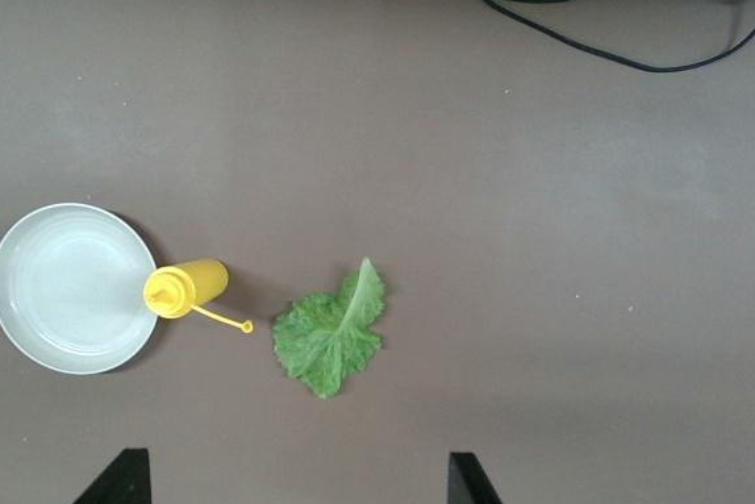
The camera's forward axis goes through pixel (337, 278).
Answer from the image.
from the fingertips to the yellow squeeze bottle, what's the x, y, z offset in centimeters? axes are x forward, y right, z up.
(28.5, -12.9, 5.1)
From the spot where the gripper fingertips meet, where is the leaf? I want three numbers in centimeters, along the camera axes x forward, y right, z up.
(42.6, -0.4, -1.0)
